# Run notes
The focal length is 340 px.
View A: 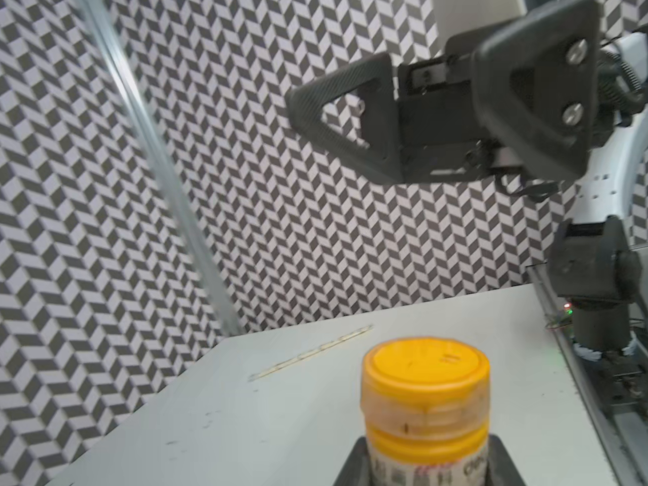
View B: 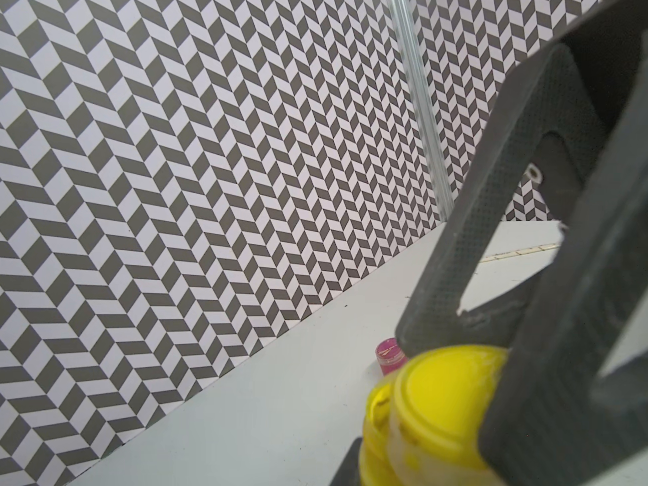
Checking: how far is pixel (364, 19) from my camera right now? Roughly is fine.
Approx. 674 mm
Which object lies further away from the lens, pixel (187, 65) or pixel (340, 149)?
Pixel (340, 149)
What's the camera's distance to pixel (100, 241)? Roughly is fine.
Approx. 487 mm
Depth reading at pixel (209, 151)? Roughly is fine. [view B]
Approx. 545 mm
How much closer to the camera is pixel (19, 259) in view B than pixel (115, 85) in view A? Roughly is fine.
343 mm
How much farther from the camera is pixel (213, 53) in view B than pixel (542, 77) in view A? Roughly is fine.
417 mm
